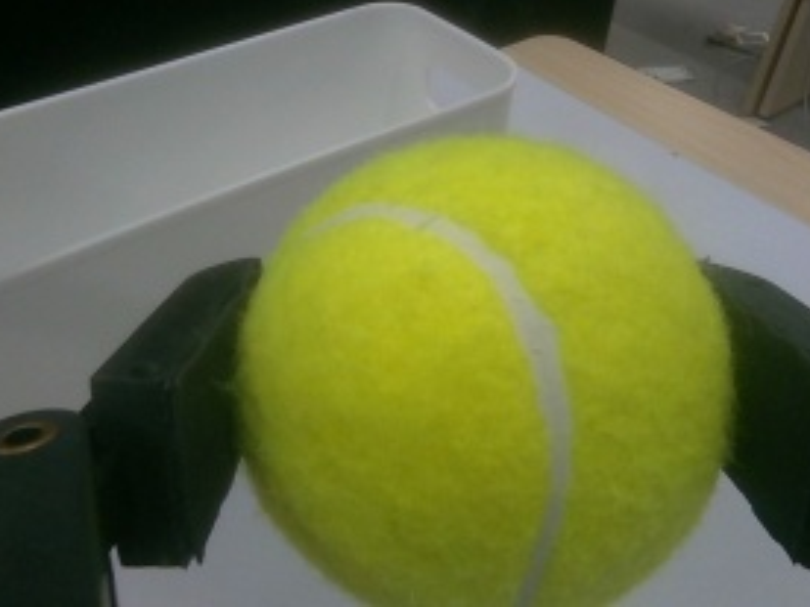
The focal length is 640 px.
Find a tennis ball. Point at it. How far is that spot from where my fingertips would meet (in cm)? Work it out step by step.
Where the fingertips would meet: pixel (463, 292), depth ≈ 11.2 cm
Tennis ball: pixel (485, 379), depth ≈ 6.5 cm
Ahead = object depth − fingertip depth = 6.5 − 11.2 = -4.7 cm
Right of the fingertips ≈ -0.1 cm
Down from the fingertips ≈ 0.6 cm
Straight-line distance = √(ahead² + right² + down²) = √((-4.7)² + (-0.1)² + 0.6²) = 4.7 cm
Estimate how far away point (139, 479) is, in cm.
6.6
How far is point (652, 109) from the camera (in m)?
0.452
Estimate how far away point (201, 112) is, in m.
0.272
